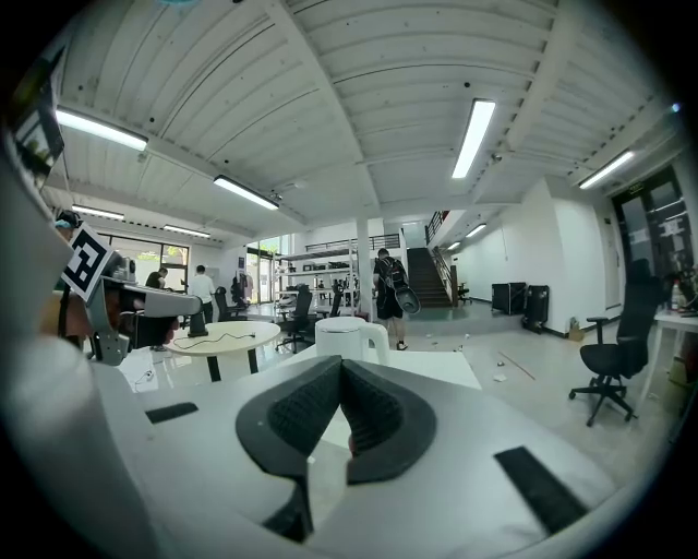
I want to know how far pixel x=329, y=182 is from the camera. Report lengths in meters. I'd say 2.427 m.
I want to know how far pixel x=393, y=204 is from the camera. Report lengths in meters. I'd say 3.107 m.
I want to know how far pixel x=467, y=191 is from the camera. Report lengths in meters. I'd say 2.513 m.
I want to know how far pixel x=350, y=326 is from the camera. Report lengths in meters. I'd say 0.364 m.
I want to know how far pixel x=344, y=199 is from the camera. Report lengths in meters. I'd say 2.982 m.
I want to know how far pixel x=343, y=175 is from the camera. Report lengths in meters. I'd say 2.251 m.
